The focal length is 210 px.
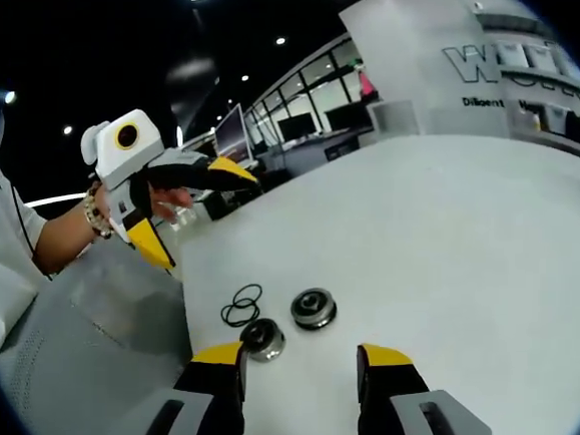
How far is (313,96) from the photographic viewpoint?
386.7 centimetres

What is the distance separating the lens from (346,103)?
3.41 meters

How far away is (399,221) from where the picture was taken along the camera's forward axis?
28.7 centimetres

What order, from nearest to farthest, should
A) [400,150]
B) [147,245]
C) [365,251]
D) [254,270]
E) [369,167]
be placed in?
[147,245], [365,251], [254,270], [369,167], [400,150]

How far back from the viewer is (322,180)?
63.9 centimetres

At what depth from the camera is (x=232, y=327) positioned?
0.712 ft

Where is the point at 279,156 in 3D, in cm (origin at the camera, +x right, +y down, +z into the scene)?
(-14.2, -83.3, 282.0)

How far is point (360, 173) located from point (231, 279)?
45.2 centimetres

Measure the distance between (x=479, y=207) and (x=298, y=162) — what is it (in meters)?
2.40

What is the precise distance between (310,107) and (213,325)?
461.6 cm

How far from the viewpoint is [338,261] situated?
0.855ft

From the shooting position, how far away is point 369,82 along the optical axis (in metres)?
2.04

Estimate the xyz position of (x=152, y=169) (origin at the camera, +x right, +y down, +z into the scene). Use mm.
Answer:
(-146, -55, 189)

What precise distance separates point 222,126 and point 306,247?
76.3cm

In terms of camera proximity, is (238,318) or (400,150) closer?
(238,318)

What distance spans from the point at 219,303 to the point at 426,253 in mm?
278

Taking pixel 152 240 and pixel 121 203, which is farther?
pixel 121 203

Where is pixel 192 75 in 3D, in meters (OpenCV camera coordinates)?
(-0.358, -0.531, 0.590)

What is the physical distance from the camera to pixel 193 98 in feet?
2.19

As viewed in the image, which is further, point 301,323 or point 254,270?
point 254,270

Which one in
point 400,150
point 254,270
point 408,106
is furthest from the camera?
point 408,106

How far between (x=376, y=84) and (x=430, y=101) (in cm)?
69.0

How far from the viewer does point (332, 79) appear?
331.1 cm
